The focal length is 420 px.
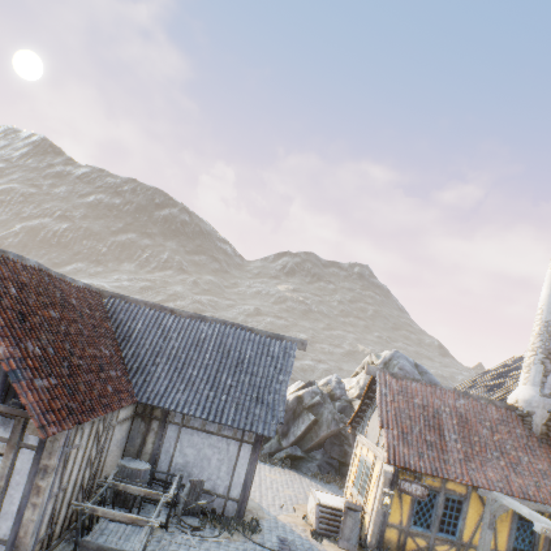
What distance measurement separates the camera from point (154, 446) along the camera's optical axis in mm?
12592

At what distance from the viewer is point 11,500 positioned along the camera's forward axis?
24.2ft

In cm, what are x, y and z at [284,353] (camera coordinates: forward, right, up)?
(1450, 31, -285)

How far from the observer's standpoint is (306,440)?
2160 centimetres

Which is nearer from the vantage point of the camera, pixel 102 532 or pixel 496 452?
pixel 102 532

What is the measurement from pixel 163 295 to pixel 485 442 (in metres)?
70.7

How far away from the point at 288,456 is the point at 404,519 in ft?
29.5

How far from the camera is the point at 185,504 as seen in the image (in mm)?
11867

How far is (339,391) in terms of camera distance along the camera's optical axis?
2349cm

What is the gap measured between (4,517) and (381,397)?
11.5 meters

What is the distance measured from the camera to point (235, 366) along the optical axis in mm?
13653

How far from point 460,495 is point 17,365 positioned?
13.3m

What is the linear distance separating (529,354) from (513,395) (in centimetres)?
169

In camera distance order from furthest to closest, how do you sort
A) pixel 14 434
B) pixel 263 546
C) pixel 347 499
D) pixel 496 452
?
pixel 347 499, pixel 496 452, pixel 263 546, pixel 14 434

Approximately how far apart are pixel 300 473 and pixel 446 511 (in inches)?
342

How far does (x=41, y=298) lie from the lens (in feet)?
32.2

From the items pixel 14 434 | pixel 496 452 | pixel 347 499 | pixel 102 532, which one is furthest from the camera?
pixel 347 499

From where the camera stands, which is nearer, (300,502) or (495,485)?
(495,485)

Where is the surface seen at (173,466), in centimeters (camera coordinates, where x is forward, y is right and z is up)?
(1254, -320, -610)

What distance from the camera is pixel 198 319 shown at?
14937mm

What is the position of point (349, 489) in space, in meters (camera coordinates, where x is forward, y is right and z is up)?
(16.07, 2.98, -8.67)

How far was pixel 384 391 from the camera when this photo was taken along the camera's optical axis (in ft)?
49.0

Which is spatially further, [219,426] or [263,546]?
[219,426]
